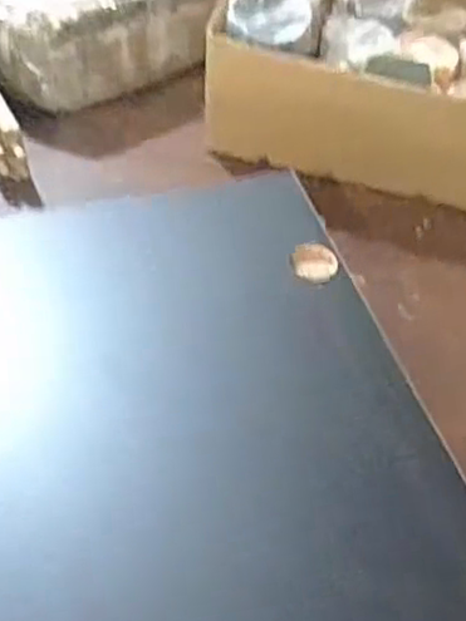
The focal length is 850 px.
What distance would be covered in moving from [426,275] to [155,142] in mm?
296

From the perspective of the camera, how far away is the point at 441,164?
77.7 cm

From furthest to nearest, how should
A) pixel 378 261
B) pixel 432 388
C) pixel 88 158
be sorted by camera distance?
1. pixel 88 158
2. pixel 378 261
3. pixel 432 388

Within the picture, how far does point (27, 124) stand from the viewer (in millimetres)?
835

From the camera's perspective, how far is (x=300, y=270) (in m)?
0.60

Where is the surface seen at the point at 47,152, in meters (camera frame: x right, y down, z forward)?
(-0.174, -0.147, 0.816)

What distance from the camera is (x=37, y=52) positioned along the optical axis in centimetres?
79.7

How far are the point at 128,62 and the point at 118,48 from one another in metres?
0.02

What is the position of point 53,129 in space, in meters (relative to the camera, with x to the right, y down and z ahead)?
(-0.172, -0.173, 0.838)

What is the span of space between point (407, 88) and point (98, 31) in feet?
0.95

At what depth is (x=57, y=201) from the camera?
2.561 ft

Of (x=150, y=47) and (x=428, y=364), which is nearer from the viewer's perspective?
(x=428, y=364)

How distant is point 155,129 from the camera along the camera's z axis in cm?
85.0

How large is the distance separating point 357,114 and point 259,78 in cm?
9.3

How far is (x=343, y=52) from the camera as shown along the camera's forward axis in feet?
2.66

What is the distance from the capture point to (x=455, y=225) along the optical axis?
2.554 feet

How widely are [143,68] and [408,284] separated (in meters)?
0.36

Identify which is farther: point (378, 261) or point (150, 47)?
point (150, 47)

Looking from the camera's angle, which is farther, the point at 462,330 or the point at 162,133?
the point at 162,133

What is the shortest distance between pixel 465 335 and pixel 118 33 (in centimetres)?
43.1

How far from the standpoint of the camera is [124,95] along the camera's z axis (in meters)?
0.87

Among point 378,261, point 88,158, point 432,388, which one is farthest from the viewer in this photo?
point 88,158

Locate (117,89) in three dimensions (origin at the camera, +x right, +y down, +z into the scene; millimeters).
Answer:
(-114, -219, 867)
